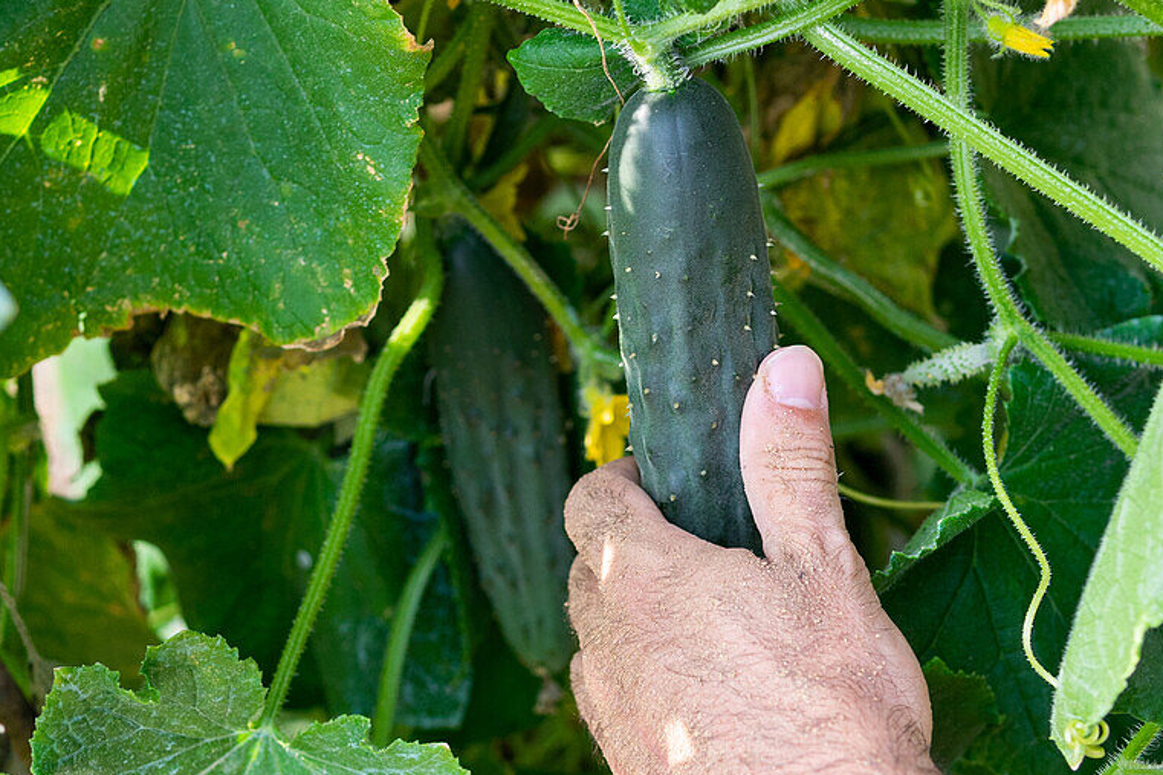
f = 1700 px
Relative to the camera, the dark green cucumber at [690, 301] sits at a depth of 50.1 centimeters.
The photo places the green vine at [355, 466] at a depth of 56.3 centimeters.
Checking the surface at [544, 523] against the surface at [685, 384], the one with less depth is the surface at [685, 384].
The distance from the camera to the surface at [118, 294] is 51.9 centimeters.
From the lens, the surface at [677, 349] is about 50.7 centimeters away.
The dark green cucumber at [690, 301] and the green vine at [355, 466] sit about 13.1 centimeters from each other.
